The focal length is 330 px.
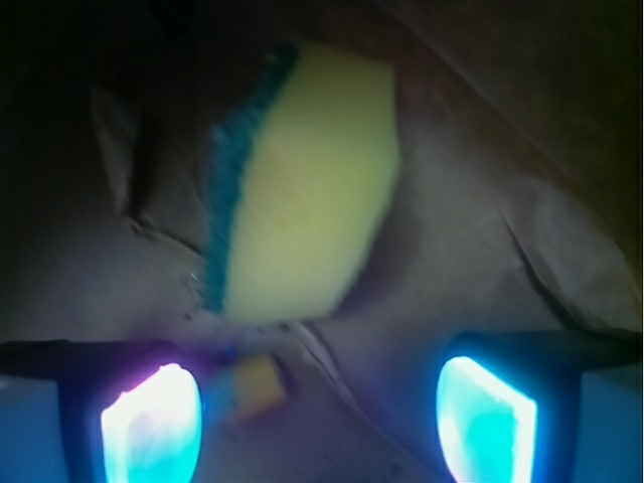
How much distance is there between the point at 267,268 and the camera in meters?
0.063

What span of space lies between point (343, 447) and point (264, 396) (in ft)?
0.080

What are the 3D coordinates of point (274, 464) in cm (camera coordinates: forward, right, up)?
(8.0, -0.8, -5.4)

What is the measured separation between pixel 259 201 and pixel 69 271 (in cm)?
6.7

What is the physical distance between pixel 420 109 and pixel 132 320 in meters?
0.097

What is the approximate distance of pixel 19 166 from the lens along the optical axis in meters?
0.086

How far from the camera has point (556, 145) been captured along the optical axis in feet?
0.247

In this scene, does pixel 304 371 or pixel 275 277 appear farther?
pixel 304 371

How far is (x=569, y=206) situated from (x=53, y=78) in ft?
0.468

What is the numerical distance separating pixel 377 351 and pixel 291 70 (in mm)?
71

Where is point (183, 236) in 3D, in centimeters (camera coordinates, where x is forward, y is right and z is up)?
(8.7, -3.2, 0.2)

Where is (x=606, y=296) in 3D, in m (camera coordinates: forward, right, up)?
(0.078, 0.077, -0.013)

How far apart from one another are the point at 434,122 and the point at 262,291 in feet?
0.219

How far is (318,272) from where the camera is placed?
0.211 ft

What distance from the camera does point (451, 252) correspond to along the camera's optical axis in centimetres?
9.5

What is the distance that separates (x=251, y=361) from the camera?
3.25 inches

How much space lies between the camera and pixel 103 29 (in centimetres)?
8.7

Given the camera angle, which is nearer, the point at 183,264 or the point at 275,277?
the point at 275,277

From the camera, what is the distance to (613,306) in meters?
0.077

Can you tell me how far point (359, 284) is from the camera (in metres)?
0.092
